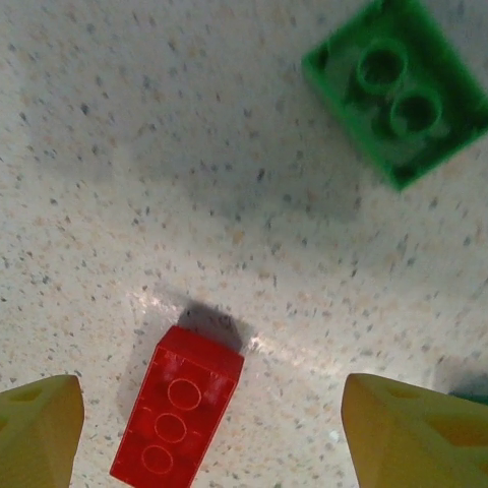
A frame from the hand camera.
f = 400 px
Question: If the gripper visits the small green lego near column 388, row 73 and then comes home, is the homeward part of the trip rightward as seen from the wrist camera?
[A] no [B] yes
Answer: [A] no

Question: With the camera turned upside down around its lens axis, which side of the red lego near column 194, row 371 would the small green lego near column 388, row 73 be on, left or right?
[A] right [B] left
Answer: [B] left

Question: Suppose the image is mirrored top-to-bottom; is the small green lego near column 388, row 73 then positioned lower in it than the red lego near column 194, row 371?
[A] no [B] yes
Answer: [B] yes

